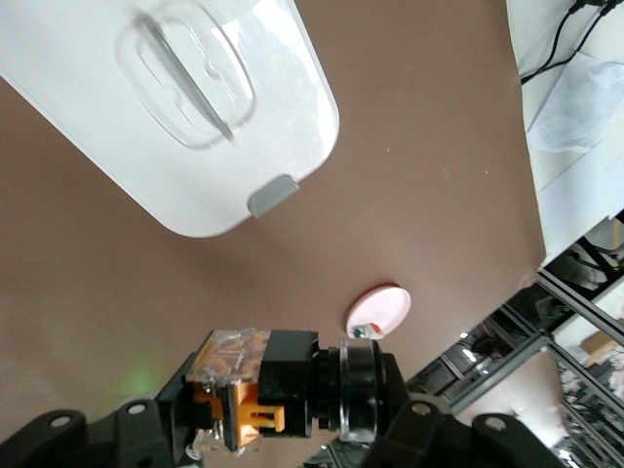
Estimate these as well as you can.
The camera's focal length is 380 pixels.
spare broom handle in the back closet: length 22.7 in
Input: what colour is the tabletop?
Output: The tabletop is brown.
Input: Range to the spot at (x=244, y=413)? Give it in inches. Answer in JSON.
Output: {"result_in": 5}
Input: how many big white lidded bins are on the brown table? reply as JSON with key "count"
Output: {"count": 1}
Input: I'd like the distance from the camera to the spot at (x=429, y=356). Give it in inches. Answer in JSON.
Output: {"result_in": 48}
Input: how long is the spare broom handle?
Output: The spare broom handle is 22.7 in long.
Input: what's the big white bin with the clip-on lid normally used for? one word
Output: Storage
Input: Which has the larger depth value, the spot at (x=609, y=175) or the spot at (x=445, y=27)? Answer in JSON.
Output: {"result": "spot at (x=609, y=175)"}
